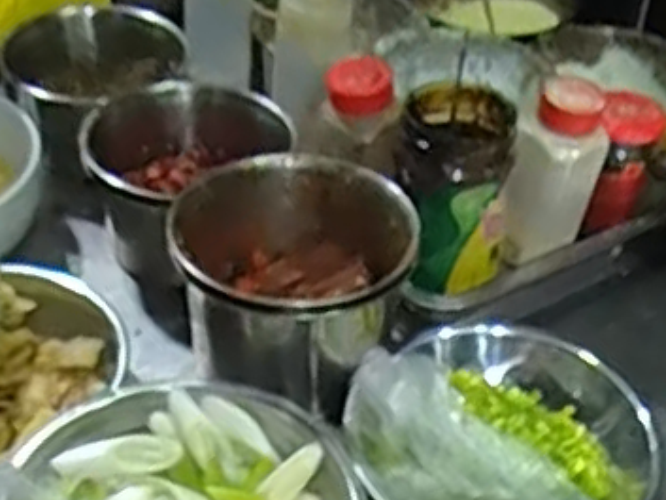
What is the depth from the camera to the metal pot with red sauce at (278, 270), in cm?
70.9
